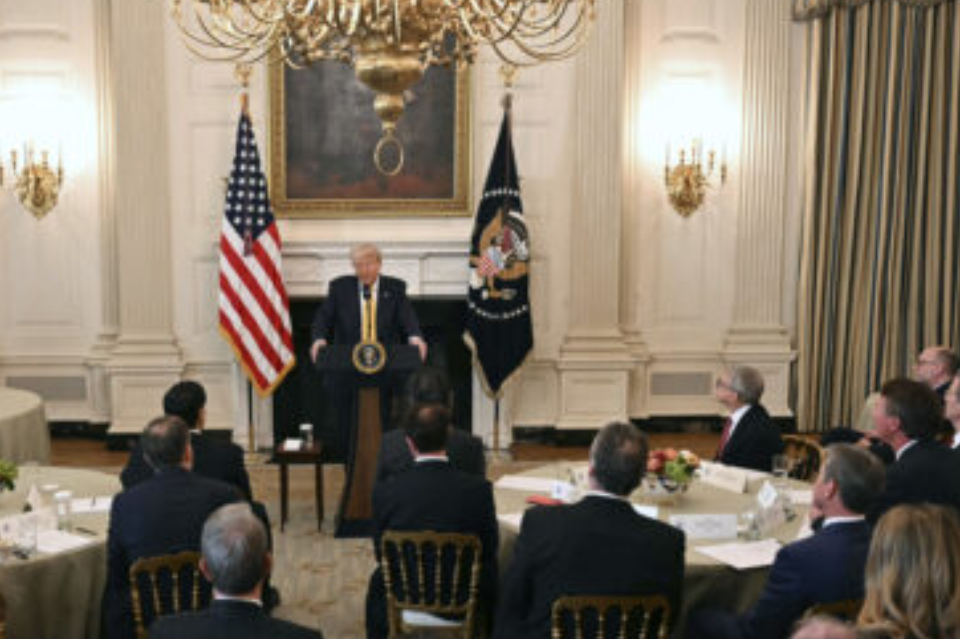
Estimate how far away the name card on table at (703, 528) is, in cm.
432.0
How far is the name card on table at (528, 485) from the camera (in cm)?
505.9
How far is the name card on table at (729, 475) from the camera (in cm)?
503.5
